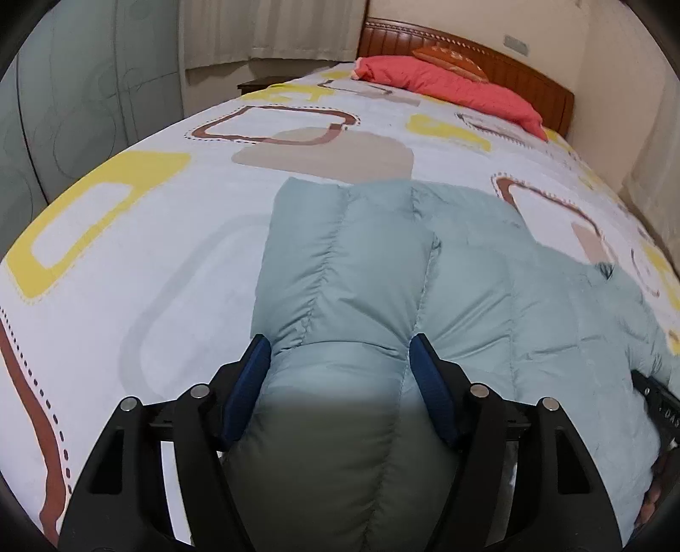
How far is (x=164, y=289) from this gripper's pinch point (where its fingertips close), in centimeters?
10.8

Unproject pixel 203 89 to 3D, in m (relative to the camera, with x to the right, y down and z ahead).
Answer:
(-1.036, -1.418, 1.420)

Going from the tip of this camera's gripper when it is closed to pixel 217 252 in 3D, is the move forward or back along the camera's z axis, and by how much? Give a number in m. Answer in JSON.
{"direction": "forward", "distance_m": 0.026}

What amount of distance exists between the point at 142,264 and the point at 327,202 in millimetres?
131

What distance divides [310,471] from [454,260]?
11.3cm

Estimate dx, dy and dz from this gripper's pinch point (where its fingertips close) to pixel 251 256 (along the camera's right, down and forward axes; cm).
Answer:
(-5.5, -4.7, 2.7)

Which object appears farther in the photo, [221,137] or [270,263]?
[221,137]

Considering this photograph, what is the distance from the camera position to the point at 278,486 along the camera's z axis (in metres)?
0.062

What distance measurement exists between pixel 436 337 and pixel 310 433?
0.209ft

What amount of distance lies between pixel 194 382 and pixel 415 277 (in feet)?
0.373

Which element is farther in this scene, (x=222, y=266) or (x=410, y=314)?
(x=222, y=266)

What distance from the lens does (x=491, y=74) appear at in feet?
3.153

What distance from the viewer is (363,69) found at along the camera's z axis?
33.55 inches

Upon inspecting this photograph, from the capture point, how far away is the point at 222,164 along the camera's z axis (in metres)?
0.241

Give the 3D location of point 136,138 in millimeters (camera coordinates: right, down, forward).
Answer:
(-1398, -954, 1213)

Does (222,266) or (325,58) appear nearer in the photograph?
(222,266)

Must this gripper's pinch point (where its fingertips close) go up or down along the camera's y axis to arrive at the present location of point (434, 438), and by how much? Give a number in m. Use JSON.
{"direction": "down", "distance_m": 0.021}

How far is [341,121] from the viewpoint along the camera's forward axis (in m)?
0.379

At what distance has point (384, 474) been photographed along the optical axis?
0.069m

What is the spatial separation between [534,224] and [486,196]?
0.131 meters

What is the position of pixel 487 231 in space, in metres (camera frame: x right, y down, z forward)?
(0.096, -0.030, 0.152)

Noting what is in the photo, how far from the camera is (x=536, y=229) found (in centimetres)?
23.9

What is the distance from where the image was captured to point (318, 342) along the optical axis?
0.098m

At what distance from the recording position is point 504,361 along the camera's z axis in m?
0.098

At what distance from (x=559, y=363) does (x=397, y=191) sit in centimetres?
14.3

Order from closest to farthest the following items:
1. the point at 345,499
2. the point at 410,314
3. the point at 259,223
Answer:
the point at 345,499 → the point at 410,314 → the point at 259,223

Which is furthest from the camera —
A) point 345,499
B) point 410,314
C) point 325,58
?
point 325,58
